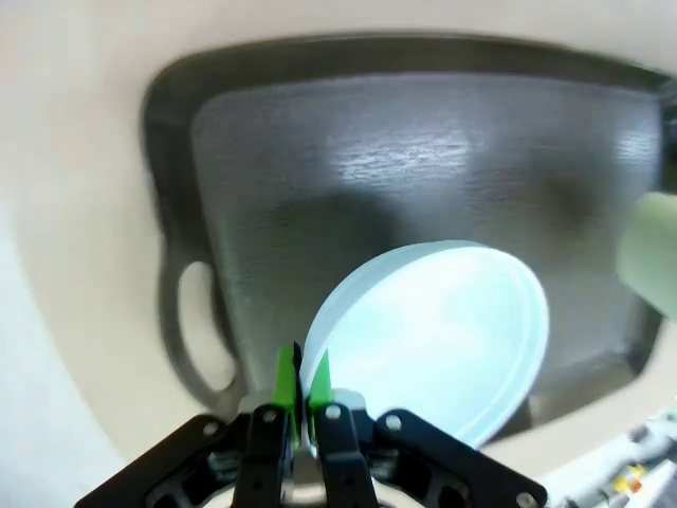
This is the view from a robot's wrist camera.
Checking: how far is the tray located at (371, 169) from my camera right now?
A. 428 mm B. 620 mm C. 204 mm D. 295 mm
C
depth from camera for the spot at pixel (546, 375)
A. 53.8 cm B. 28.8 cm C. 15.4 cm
B
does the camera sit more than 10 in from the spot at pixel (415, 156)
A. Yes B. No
B
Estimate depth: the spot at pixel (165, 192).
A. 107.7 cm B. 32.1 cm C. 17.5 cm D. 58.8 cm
C
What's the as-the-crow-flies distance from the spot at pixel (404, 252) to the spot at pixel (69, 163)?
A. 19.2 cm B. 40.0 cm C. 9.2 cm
A
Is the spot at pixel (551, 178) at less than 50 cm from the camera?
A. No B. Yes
B
